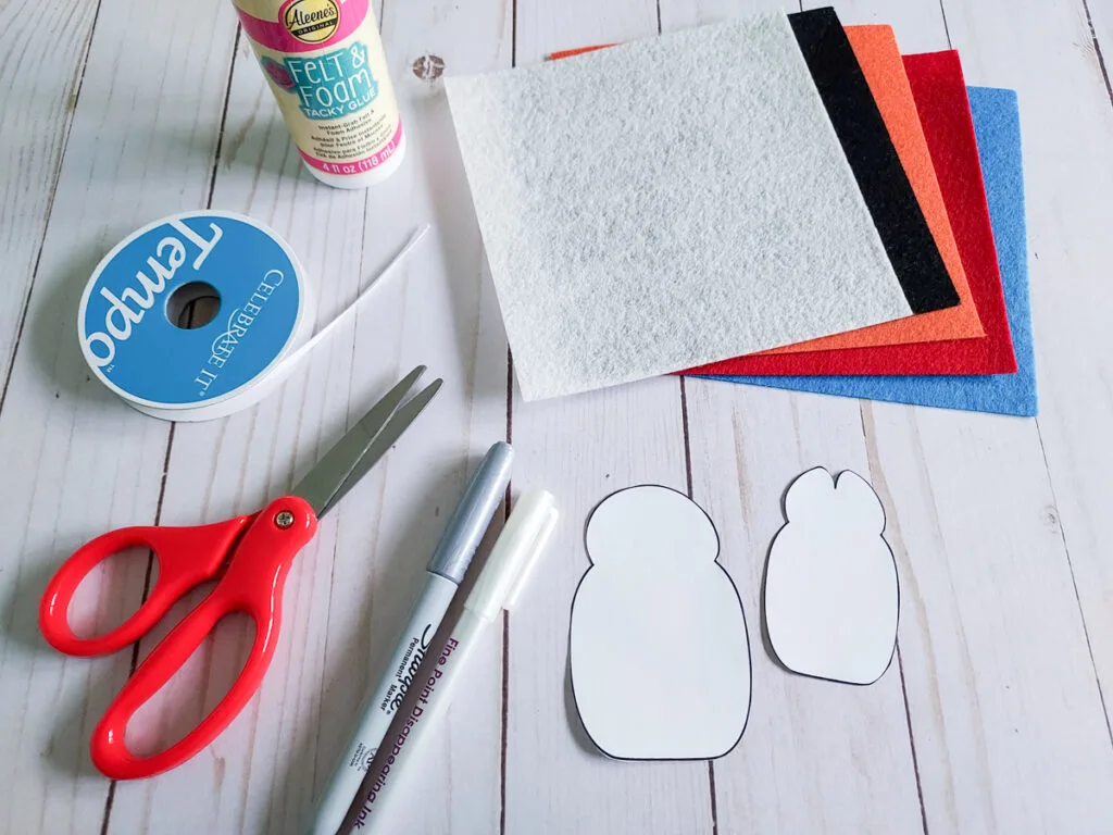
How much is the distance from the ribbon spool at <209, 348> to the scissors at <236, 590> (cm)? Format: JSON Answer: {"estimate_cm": 7.7}
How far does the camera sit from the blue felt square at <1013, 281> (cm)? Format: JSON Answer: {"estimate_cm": 38.6}
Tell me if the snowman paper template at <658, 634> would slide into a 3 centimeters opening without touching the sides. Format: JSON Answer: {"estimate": false}
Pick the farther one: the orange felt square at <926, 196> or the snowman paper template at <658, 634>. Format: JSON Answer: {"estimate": "orange felt square"}
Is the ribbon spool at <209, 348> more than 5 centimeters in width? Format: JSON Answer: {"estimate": true}
